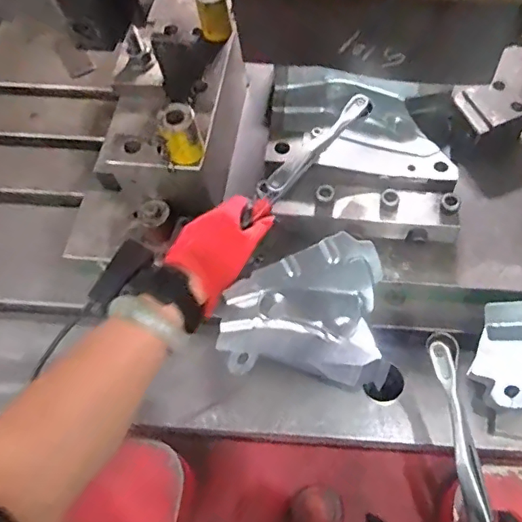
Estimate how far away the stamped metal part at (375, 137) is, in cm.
69.2
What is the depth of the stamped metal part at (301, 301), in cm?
59.5
